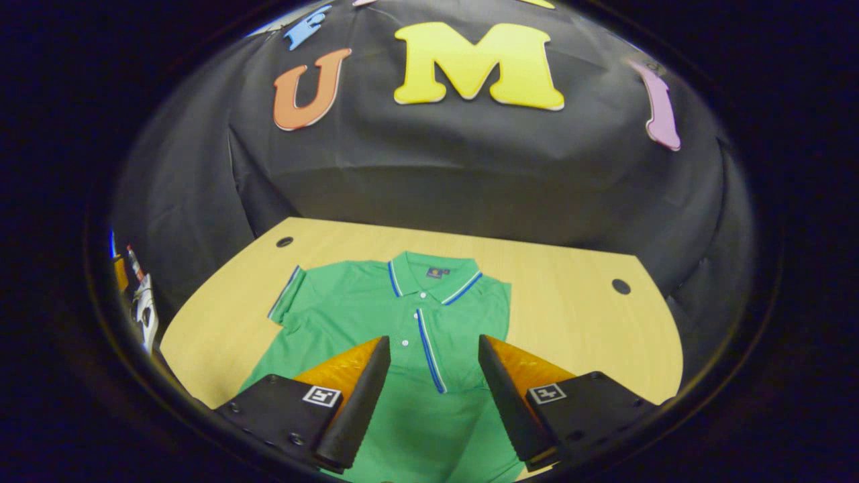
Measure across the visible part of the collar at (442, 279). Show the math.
Actual size ≈ 15.7 cm
Edges: (389, 274), (473, 283)
Size in the image = √((473 − 389)² + (283 − 274)²) = 84 px
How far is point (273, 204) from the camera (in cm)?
59.5
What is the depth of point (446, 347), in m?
0.26
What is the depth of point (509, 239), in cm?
51.2
